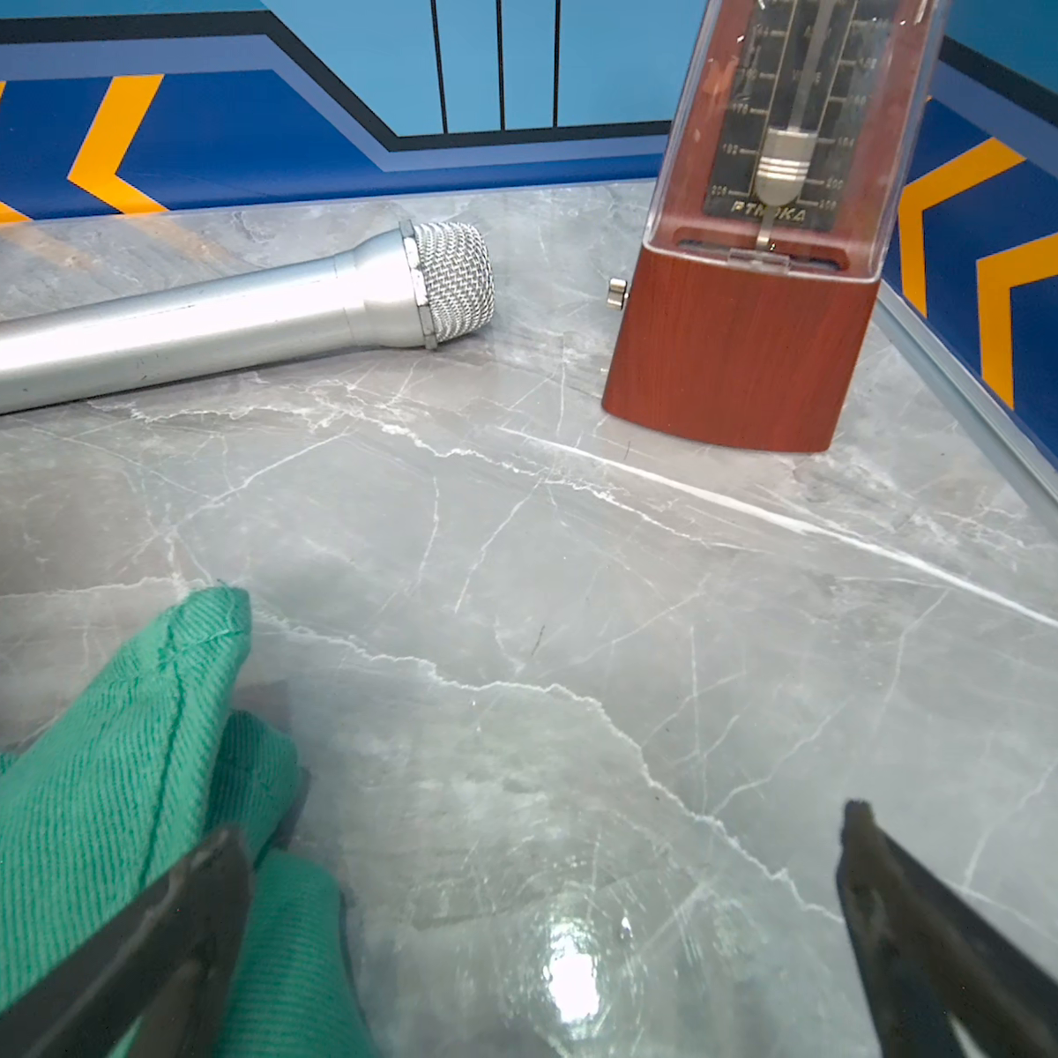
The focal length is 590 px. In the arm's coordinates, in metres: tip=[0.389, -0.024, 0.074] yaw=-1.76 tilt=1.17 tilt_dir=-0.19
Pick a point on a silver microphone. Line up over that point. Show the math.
Silver microphone: at (401, 292)
Going straight down, the gripper lands at: (545, 923)
Offset right in the image ≈ -0.062 m
Offset up in the image ≈ 0.200 m
Image right, in the arm's axes = (cos(yaw), sin(yaw)) = (cos(-1.76), sin(-1.76)) = (-0.188, -0.982)
Image up, in the arm's axes = (-sin(yaw), cos(yaw)) = (0.982, -0.188)
Move = offset right * image right + offset up * image up = -0.062 * (-0.188, -0.982) + 0.200 * (0.982, -0.188) = (0.208, 0.023) m
New position = tip + move = (0.389, -0.024) + (0.208, 0.023) = (0.597, -0.001) m
Distance to move = sqrt(0.208^2 + 0.023^2) = 0.209 m
Lined up before moving (within 0.02 m)? 0.209 >= 0.02, so no
